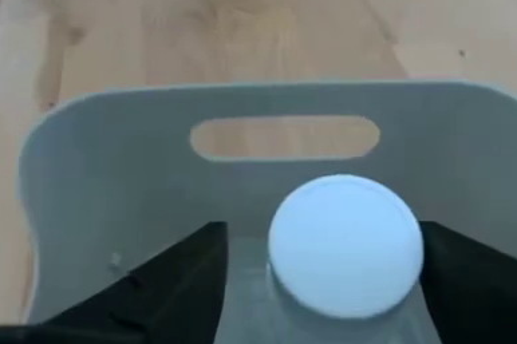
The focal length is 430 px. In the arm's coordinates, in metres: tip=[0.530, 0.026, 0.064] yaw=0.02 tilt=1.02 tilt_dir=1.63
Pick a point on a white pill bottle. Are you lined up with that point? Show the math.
White pill bottle: pixel (346, 257)
Spot straight below the gripper: (319, 236)
Offset right in the image ~ 0.005 m
Offset up in the image ~ -0.011 m
Image right, in the arm's axes = (cos(yaw), sin(yaw)) = (cos(0.02), sin(0.02)) = (1.000, 0.020)
Image up, in the arm's axes = (-sin(yaw), cos(yaw)) = (-0.020, 1.000)
Move = offset right * image right + offset up * image up = 0.005 * (1.000, 0.020) + (-0.011) * (-0.020, 1.000) = (0.005, -0.011) m
Goal = tip + move = (0.530, 0.026) + (0.005, -0.011) = (0.535, 0.015) m
Distance to move = sqrt(0.005**2 + (-0.011)**2) = 0.012 m
Lined up (within 0.02 m)? 0.012 < 0.02, so yes
